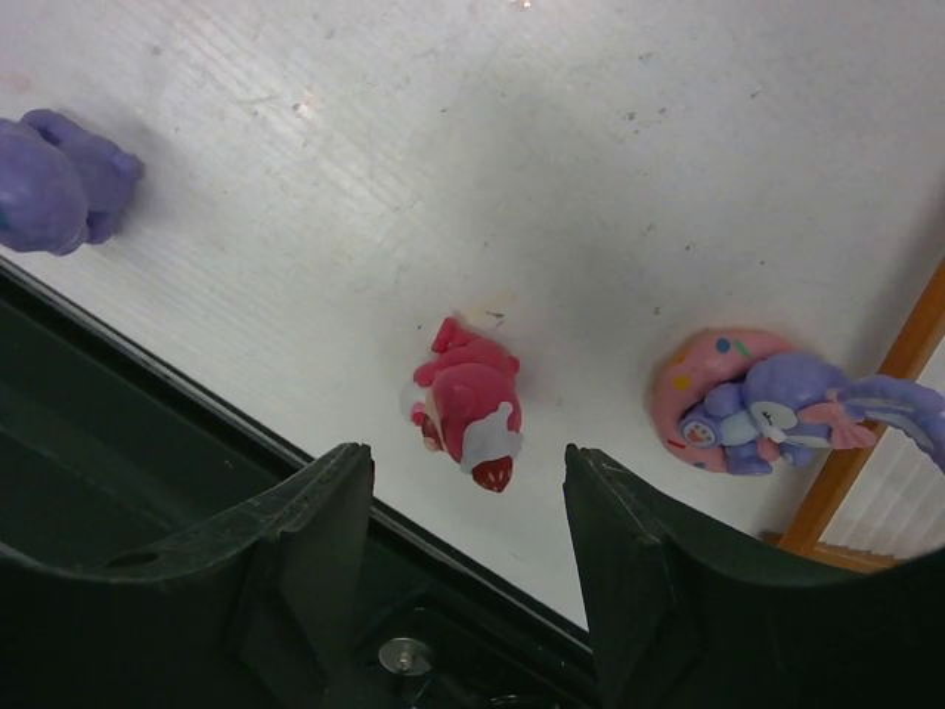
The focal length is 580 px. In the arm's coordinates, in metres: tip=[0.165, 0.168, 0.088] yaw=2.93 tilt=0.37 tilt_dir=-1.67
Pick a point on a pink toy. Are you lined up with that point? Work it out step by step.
Pink toy: at (461, 399)
Where the gripper would land: (470, 295)
Gap right in the picture ≈ -0.002 m
Gap up in the picture ≈ -0.017 m
Picture right, in the arm's axes = (cos(yaw), sin(yaw)) = (cos(2.93), sin(2.93)) = (-0.978, 0.210)
Picture up, in the arm's axes = (-sin(yaw), cos(yaw)) = (-0.210, -0.978)
Move = gap right × picture right + gap up × picture up = -0.002 × (-0.978, 0.210) + (-0.017) × (-0.210, -0.978) = (0.006, 0.016) m
Target = tip + move = (0.165, 0.168) + (0.006, 0.016) = (0.171, 0.184) m
Distance to move = √(0.006² + 0.016²) = 0.017 m
Lined up (within 0.02 m)? 0.017 < 0.02, so yes
